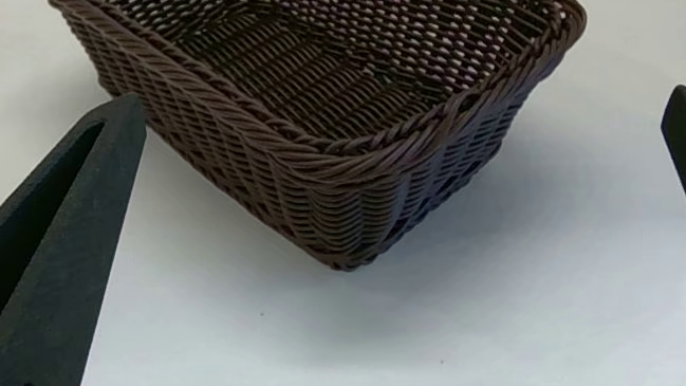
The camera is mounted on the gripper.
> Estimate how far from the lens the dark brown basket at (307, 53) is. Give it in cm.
54.2 centimeters
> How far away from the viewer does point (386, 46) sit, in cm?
51.8 centimeters
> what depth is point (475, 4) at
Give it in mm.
458 millimeters
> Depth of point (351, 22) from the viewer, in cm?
53.5 centimeters
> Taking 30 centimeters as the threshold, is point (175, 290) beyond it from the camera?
Yep
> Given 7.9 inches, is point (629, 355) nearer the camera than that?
Nope
